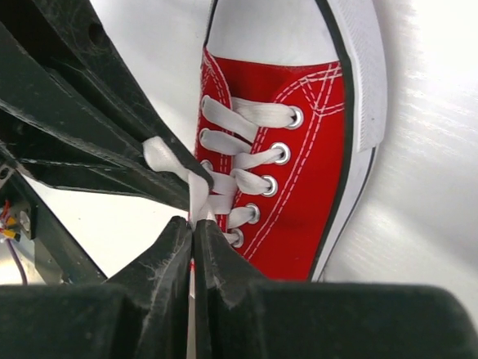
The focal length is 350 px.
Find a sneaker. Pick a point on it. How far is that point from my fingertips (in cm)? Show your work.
Where the fingertips would meet: pixel (193, 224), depth ≈ 14.9 cm
Sneaker: pixel (294, 100), depth ≈ 14.8 cm
Ahead = object depth - fingertip depth = 14.8 - 14.9 = -0.1 cm
Right of the fingertips ≈ 4.2 cm
Down from the fingertips ≈ -5.2 cm
Straight-line distance = √(ahead² + right² + down²) = √((-0.1)² + 4.2² + (-5.2)²) = 6.7 cm
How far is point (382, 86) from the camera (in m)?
0.148
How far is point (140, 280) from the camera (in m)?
0.081
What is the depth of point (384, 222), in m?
0.175
